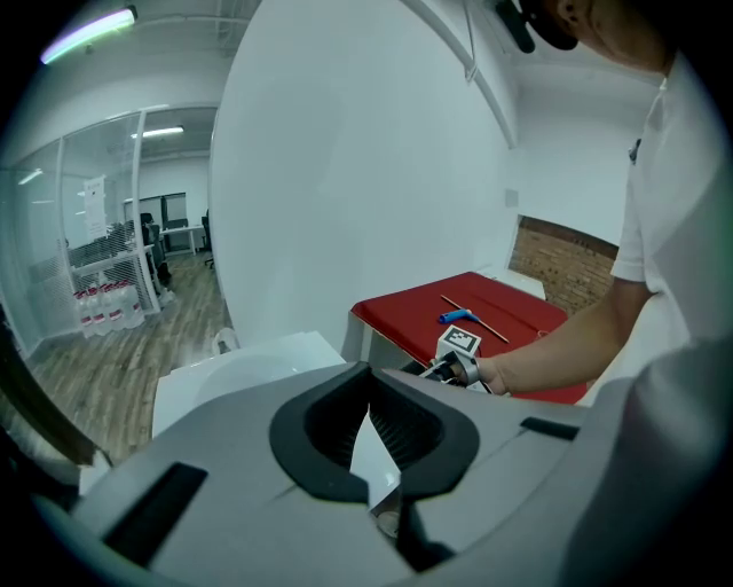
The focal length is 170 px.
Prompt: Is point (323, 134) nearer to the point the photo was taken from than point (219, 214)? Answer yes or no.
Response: No

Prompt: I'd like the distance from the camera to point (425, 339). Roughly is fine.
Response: Its depth is about 47 cm.

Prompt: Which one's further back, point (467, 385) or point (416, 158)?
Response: It's point (416, 158).

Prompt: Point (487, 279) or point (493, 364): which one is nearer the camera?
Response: Point (493, 364) is closer.

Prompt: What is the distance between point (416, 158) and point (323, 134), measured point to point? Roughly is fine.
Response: I'd say 37 cm.

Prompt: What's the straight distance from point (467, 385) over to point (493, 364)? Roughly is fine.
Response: It comes to 7 cm.

